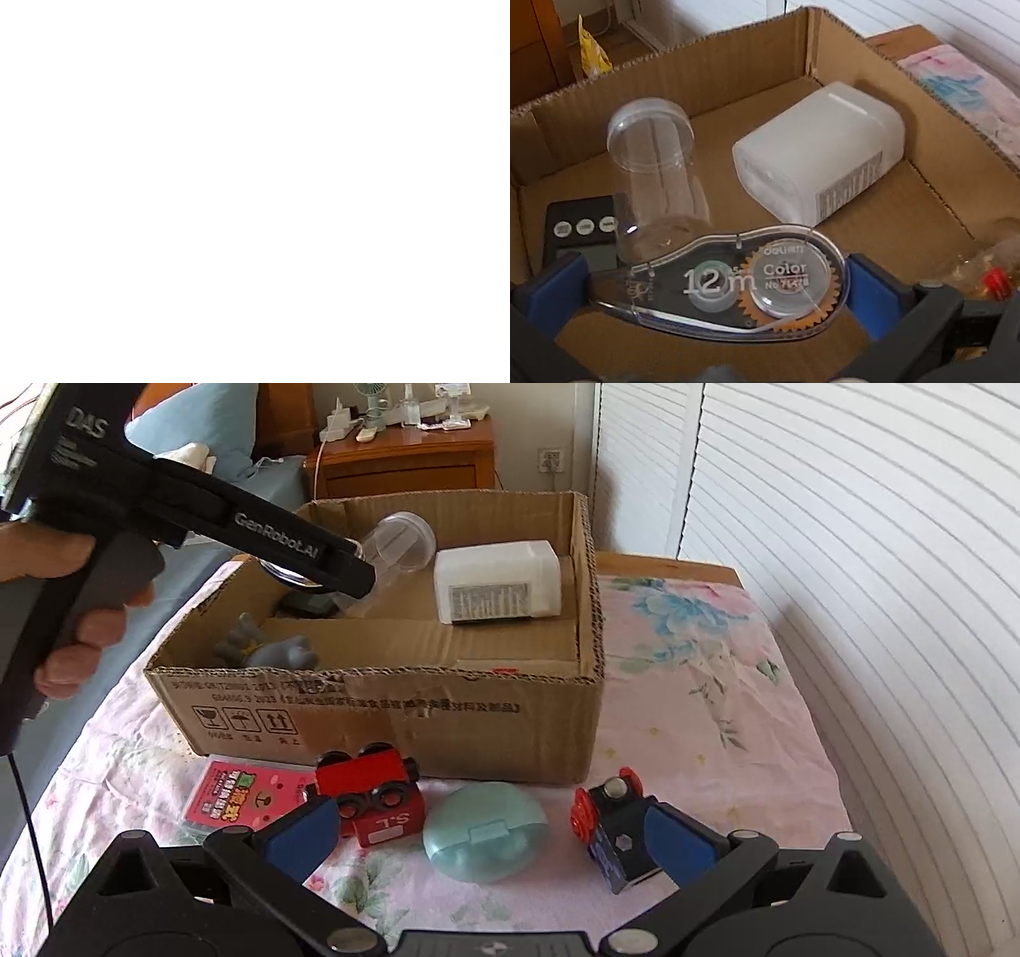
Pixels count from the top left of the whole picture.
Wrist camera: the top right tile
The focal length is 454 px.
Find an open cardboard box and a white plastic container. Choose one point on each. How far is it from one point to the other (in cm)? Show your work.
Open cardboard box: at (848, 41), depth: about 29.2 cm
White plastic container: at (819, 157), depth: about 23.1 cm
Difference across the image: about 8.5 cm
Depth difference = 29.2 - 23.1 = 6.1 cm
Distance = sqrt(difference across the image^2 + depth difference^2) = sqrt(8.5^2 + 6.1^2) = 10.5 cm
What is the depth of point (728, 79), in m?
0.320
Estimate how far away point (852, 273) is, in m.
0.126
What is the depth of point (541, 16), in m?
0.948
